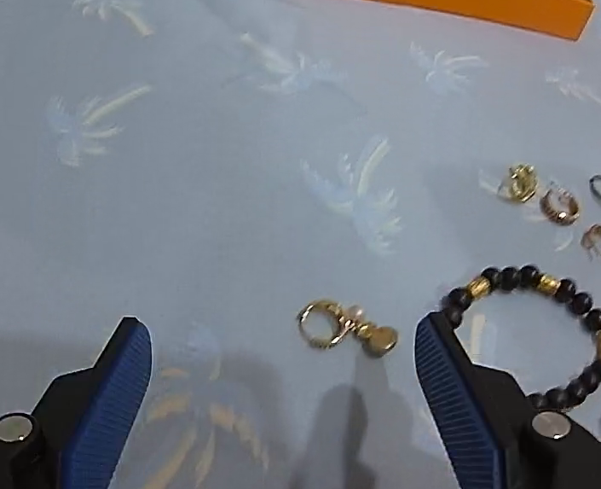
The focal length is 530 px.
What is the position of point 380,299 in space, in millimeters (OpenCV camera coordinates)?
(25, 18, 165)

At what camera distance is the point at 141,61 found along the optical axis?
0.705 ft

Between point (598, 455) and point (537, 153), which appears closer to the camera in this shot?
point (598, 455)

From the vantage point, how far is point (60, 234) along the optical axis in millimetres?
158

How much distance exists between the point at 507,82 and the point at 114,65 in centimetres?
19.8

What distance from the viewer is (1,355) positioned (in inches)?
5.15

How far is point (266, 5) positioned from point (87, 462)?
24.5cm

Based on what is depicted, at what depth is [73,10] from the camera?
23.1 centimetres

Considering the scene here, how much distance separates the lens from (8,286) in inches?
5.65

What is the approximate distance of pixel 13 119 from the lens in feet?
0.598

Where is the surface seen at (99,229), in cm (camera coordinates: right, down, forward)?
(-6.5, -0.4, 16.2)

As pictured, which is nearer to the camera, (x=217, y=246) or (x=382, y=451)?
(x=382, y=451)

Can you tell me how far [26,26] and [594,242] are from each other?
281mm

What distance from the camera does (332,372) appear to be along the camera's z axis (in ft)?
0.485

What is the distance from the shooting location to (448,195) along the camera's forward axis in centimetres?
19.7

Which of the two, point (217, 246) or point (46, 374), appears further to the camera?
point (217, 246)

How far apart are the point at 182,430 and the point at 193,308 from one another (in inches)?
1.47

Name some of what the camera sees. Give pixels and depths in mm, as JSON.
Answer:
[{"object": "blue bedsheet", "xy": [23, 107], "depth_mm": 187}, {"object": "gold earring", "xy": [343, 327], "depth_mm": 155}]
